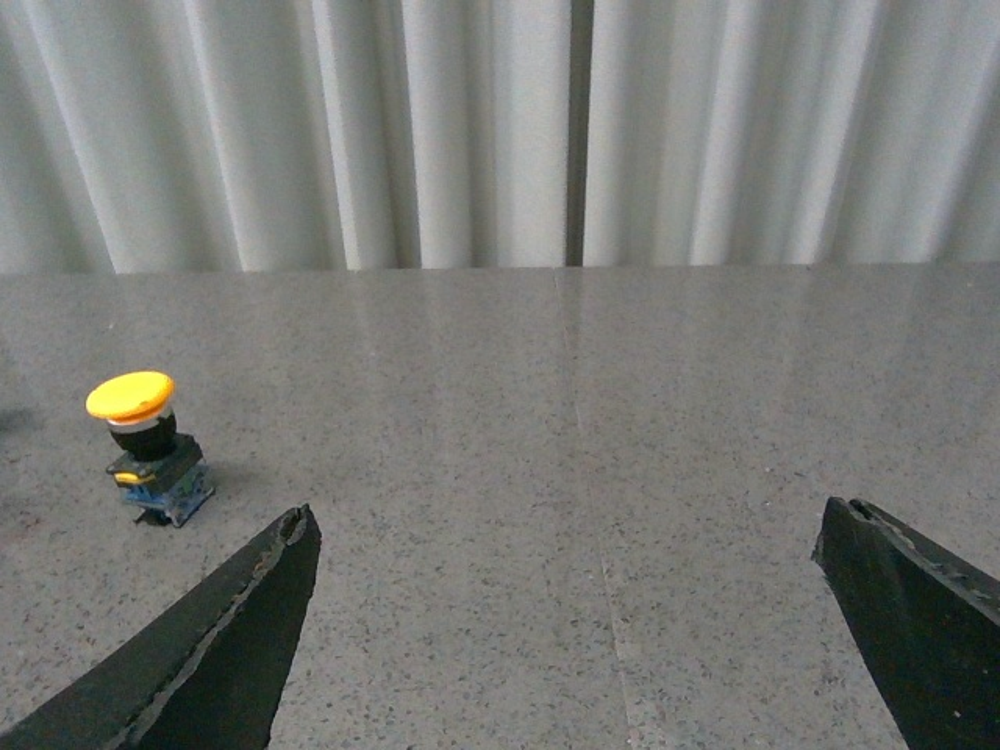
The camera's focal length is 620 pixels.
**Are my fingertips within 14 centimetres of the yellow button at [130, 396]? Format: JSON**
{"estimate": false}

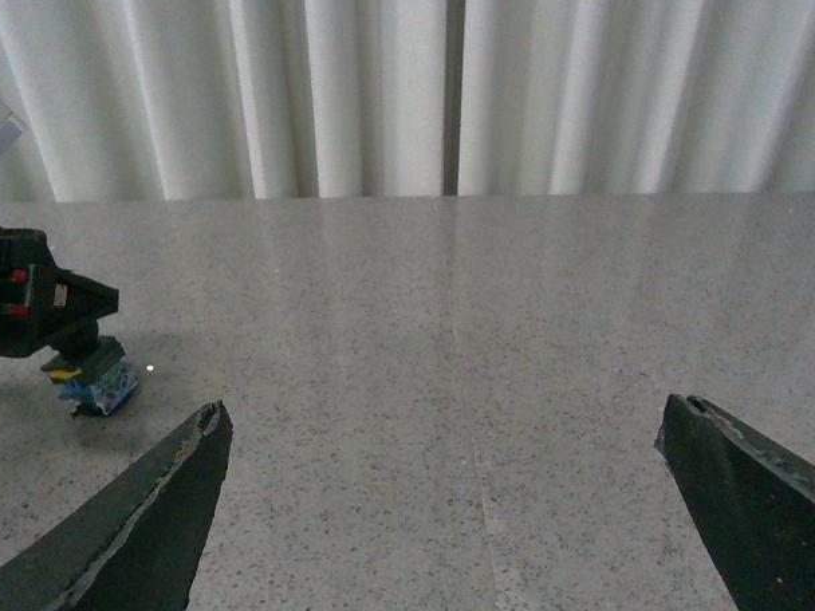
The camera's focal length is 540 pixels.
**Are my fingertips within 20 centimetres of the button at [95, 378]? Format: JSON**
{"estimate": false}

